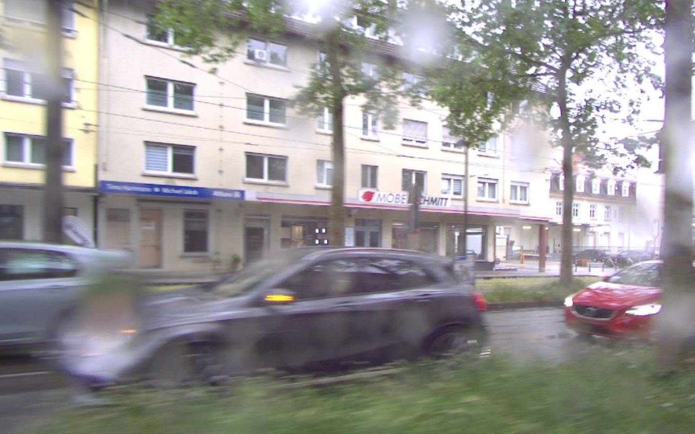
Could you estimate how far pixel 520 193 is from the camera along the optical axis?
33.6m

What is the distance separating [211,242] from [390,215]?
997 centimetres

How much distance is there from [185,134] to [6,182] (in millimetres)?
7110

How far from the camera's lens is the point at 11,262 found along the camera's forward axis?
21.4 feet

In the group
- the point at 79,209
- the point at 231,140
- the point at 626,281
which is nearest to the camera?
the point at 626,281

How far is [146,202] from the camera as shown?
22713 mm

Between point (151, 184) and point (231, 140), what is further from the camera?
point (231, 140)

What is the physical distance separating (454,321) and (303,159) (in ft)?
69.9

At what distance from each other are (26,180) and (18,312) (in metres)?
17.0

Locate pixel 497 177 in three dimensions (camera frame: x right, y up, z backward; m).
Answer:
(9.66, 2.46, -32.29)

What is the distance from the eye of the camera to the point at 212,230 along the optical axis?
24.0 m

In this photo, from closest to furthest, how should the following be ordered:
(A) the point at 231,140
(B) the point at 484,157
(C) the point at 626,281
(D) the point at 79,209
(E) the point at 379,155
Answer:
(C) the point at 626,281, (D) the point at 79,209, (A) the point at 231,140, (E) the point at 379,155, (B) the point at 484,157

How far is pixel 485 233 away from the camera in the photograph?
104ft

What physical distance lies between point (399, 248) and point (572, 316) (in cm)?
2631

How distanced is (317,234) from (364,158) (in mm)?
5109

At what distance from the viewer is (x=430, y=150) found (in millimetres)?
29928

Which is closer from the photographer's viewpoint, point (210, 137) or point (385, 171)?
point (210, 137)

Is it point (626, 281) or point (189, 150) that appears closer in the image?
point (626, 281)

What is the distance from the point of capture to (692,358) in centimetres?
440

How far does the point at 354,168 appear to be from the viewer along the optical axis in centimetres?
2760

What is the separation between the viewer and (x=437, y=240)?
29.9 metres

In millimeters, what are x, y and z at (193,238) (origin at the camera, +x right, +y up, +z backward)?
(-7240, -1007, -24307)

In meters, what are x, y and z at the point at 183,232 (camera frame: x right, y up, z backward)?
(-7.63, -0.74, -24.06)
